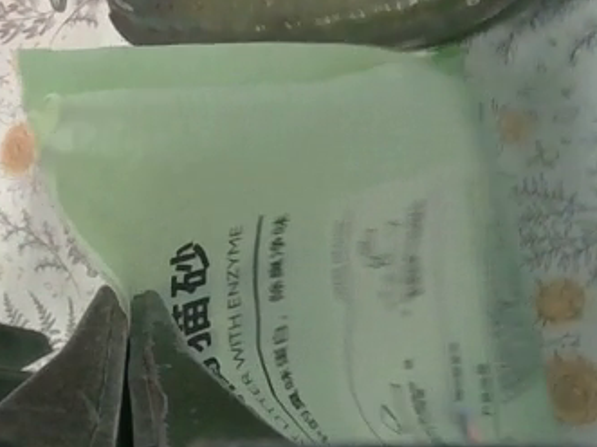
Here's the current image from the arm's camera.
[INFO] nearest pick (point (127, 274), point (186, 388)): point (186, 388)
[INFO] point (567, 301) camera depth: 0.37 meters
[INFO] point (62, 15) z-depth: 0.55 meters
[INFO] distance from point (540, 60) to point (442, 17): 0.07 meters
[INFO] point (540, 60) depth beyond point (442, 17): 0.05 meters
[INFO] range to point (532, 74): 0.38 meters
